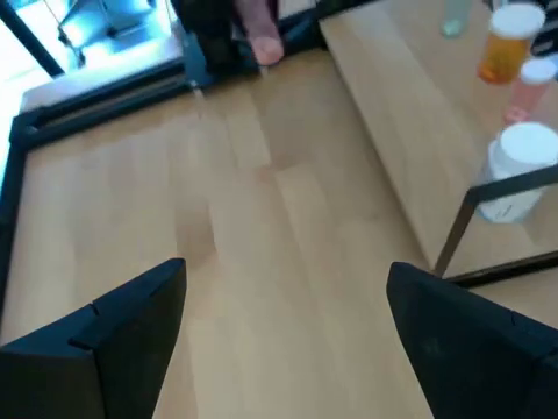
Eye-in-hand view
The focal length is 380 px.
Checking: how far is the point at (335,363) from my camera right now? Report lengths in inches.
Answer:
14.0 in.
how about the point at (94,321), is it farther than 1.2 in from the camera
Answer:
Yes.
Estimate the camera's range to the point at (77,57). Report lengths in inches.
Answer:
87.5 in.
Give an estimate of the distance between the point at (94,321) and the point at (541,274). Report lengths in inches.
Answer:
16.1 in.
